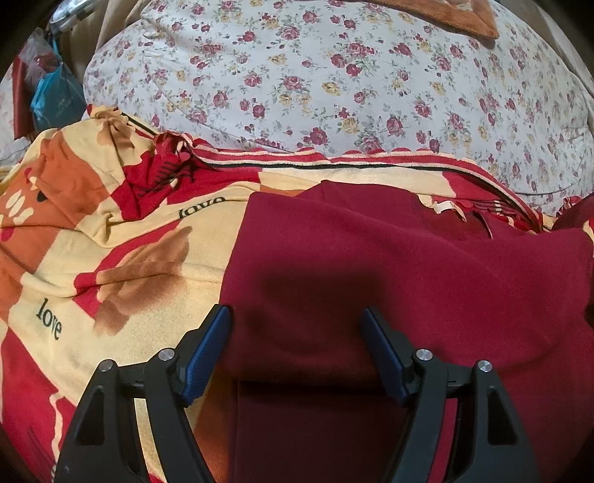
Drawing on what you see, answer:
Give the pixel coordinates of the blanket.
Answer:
[122,260]

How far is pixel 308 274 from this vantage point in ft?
0.46

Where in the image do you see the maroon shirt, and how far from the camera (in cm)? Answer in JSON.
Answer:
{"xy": [389, 268], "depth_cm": 14.3}

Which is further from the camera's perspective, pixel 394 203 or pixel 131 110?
pixel 131 110

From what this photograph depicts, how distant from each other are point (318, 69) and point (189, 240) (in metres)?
0.29

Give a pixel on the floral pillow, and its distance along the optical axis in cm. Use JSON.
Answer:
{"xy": [333, 81], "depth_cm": 25.9}

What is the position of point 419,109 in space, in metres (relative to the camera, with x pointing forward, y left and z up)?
(0.252, -0.178, 0.204)

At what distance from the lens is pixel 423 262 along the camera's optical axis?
0.14 metres

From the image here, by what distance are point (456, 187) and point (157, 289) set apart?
14.72 inches

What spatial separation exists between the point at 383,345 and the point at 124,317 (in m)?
0.16

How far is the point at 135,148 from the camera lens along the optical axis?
25.7cm

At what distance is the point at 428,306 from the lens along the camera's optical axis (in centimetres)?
12.9

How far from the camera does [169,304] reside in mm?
132

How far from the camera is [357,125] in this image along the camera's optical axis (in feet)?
0.89

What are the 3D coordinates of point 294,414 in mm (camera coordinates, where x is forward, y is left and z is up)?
(91, 1, -81)

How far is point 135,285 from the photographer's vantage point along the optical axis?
145 millimetres

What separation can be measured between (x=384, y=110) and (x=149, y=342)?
363 mm

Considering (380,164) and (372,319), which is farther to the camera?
(380,164)

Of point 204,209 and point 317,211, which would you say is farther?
point 204,209

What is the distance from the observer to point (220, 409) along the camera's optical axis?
0.09 m
